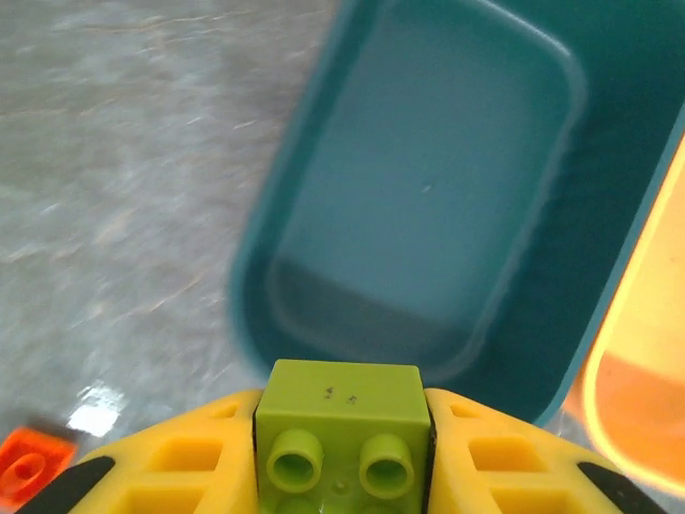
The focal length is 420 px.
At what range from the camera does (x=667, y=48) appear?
19.9cm

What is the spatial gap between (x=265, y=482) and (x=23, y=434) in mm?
209

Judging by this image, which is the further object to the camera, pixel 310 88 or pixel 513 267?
pixel 513 267

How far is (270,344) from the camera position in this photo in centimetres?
22.9

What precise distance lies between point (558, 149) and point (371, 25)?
0.131 metres

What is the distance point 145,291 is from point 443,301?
0.168m

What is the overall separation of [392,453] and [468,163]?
0.205 meters

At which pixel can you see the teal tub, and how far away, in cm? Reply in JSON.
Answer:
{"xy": [428, 214], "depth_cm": 24.3}

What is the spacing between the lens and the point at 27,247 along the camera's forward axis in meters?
0.217

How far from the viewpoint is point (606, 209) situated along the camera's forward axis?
0.679ft

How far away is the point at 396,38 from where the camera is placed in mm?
232

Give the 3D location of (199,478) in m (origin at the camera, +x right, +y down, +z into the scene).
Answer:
(-0.019, 0.030, 0.058)

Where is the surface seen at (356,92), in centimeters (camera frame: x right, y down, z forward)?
(1.1, -9.1, 23.2)

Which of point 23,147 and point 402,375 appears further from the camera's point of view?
point 23,147

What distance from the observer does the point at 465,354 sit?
24.9 centimetres

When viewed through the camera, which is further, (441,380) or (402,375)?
(441,380)

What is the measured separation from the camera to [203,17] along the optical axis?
220 mm

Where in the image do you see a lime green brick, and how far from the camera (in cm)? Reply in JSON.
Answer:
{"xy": [343, 412], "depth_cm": 7.6}

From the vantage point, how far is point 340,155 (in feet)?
0.765
